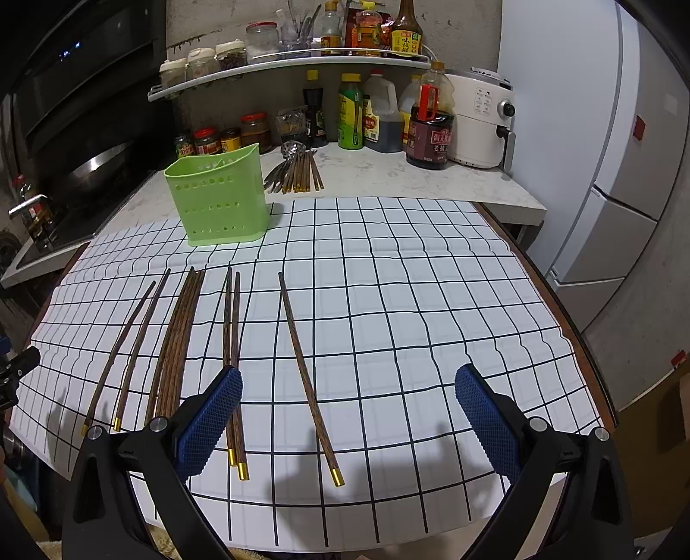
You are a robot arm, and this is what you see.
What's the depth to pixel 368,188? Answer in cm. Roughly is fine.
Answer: 52cm
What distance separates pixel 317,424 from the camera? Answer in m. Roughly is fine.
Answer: 0.21m
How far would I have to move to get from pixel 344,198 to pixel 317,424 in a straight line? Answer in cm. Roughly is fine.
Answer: 40cm
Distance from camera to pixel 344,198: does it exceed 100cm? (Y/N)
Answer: N
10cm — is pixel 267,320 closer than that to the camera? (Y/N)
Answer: N
